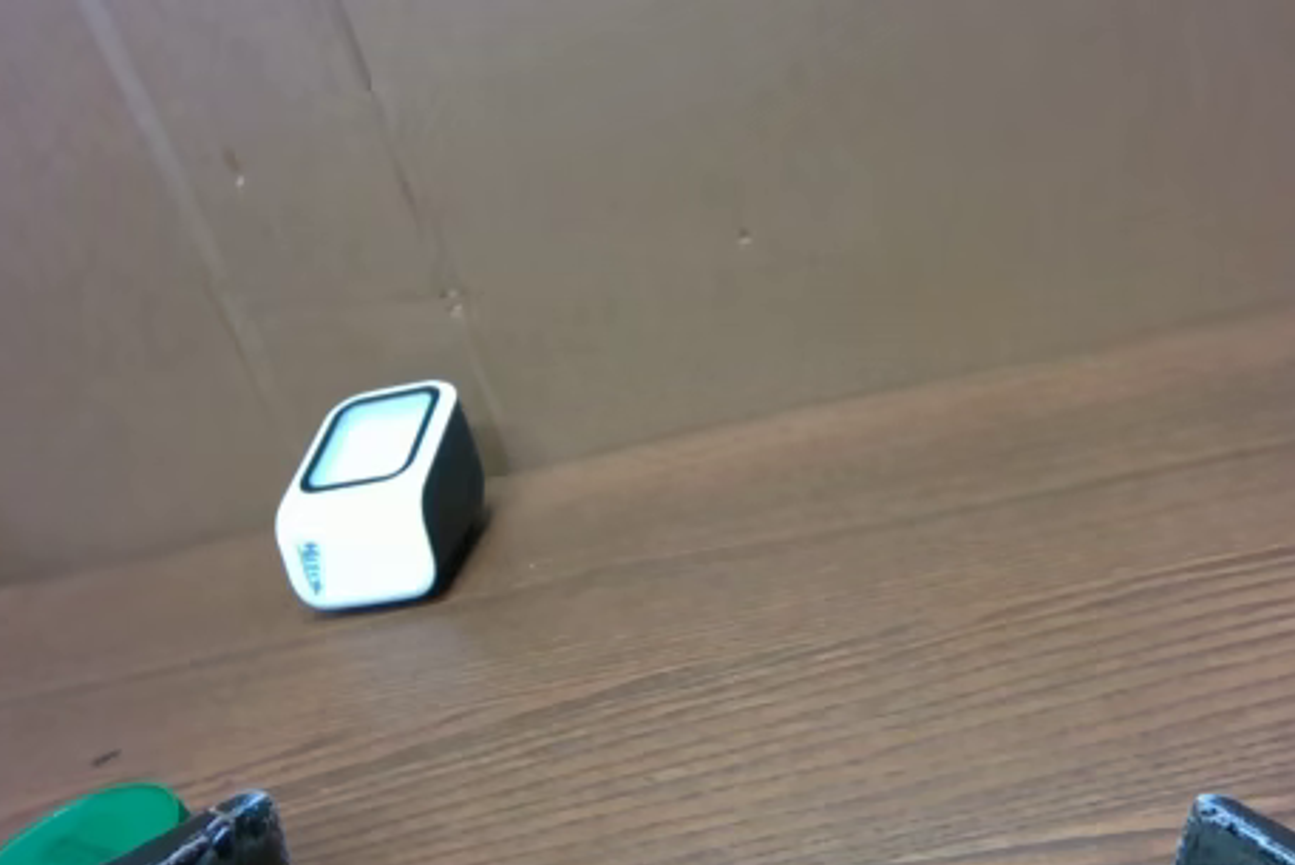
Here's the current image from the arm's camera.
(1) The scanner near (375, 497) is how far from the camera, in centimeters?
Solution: 49.1 cm
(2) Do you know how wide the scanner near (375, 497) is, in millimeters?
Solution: 119 mm
